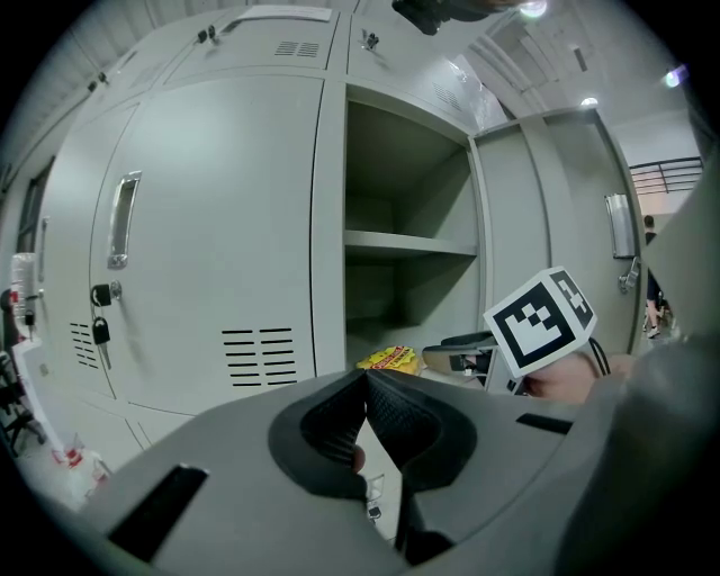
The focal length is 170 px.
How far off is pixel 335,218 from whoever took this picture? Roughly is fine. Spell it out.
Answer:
fifteen centimetres
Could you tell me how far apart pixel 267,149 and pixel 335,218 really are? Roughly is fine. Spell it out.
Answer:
ten centimetres
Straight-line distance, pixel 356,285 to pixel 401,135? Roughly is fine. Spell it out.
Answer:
forty-four centimetres
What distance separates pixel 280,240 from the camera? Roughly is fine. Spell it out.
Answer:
fourteen centimetres
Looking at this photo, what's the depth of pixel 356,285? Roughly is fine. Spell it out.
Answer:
fifty-eight centimetres
